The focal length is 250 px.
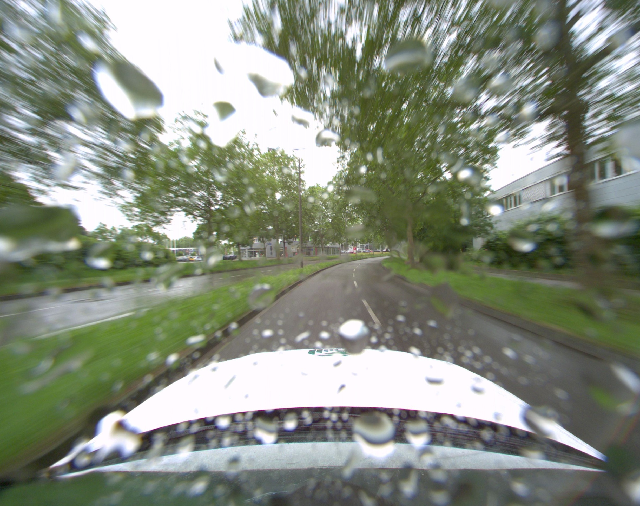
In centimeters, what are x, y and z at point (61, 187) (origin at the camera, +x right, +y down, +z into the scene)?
(-1275, -321, 1275)

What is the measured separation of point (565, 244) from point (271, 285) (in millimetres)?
16238

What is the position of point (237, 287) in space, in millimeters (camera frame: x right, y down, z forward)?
(-2760, 1141, 8514)

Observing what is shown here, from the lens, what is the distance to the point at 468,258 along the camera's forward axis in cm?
2623

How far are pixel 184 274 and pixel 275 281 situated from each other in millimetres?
10611

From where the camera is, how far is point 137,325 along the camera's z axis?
455 centimetres

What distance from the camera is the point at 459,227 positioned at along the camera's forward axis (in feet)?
92.3

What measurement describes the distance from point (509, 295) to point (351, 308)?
459 centimetres

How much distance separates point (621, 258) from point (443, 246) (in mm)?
23720

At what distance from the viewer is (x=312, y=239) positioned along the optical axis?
69.1 meters

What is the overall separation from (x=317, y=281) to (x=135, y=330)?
35.2 feet

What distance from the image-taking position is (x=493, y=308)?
643 centimetres

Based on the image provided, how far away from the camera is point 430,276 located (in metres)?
13.8

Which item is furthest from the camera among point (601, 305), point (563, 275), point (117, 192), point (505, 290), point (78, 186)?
point (117, 192)

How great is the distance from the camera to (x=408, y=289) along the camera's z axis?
11110 millimetres

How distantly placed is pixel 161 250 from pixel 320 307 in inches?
1375

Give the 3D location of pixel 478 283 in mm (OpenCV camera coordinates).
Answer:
(6556, 1229, 10270)

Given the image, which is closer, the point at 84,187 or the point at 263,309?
the point at 263,309

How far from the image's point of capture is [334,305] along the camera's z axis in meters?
7.69

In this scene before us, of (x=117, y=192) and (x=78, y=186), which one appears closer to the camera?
(x=78, y=186)

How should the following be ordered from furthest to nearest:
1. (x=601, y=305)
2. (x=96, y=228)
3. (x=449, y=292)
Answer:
(x=96, y=228) > (x=449, y=292) > (x=601, y=305)

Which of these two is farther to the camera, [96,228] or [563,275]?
[96,228]

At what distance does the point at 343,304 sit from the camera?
7.83m
